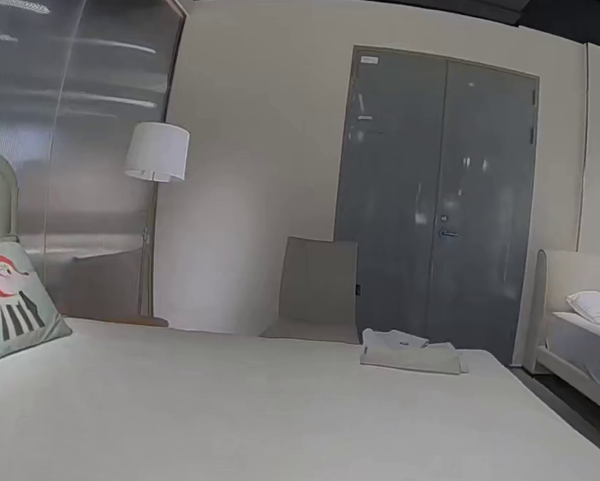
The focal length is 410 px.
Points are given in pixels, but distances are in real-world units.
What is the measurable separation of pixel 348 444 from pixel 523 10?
11.655 ft

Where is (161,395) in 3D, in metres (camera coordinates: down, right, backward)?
(0.311, -0.308, -0.804)

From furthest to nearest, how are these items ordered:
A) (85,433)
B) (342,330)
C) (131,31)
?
(131,31) > (342,330) > (85,433)

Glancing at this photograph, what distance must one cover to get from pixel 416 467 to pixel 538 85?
3188 mm

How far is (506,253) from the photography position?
2757 millimetres

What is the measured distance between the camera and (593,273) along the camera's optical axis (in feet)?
8.009

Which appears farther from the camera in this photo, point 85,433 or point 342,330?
point 342,330

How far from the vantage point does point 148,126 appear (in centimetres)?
223.8

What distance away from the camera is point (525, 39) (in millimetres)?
2746

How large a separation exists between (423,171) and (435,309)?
3.348 feet

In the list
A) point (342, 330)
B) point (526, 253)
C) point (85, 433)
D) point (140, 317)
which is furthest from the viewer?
point (526, 253)

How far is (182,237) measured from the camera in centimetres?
298.8

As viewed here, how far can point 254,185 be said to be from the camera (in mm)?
2961

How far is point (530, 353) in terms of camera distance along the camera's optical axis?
261.2 centimetres

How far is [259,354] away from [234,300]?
6.026 ft

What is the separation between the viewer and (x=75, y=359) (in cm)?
100.1

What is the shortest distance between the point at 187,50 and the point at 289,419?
3139mm

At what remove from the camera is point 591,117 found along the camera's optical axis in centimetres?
263.3

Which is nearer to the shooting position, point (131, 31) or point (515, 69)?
point (131, 31)

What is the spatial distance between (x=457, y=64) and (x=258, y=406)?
2.931 m

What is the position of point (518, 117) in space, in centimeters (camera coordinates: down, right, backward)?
(-101.9, 160.5, -275.0)

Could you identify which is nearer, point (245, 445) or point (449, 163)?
point (245, 445)

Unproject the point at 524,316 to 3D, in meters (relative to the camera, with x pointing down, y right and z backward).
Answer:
(0.539, 1.701, -2.727)
